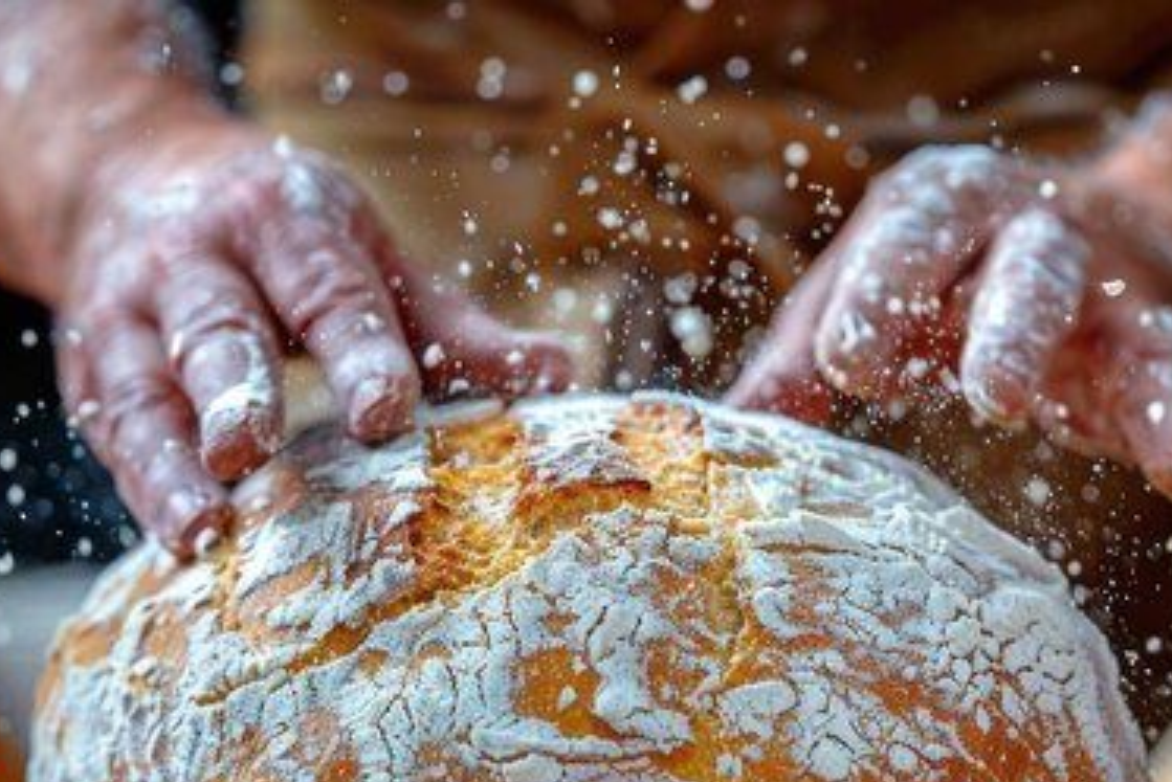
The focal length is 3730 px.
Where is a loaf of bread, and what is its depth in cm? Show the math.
Pixel: (586, 708)
Opposite edges: (39, 717), (1123, 708)
Apparent size = sqrt((1123 - 39)^2 + (717 - 708)^2) = 1084 px
Real size: about 27.0 cm
Depth = focal length * real size / apparent size = 3730 * 27.0 / 1084 = 92.9 cm
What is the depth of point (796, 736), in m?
0.905
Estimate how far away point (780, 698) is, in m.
0.908
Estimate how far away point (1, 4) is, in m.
1.329
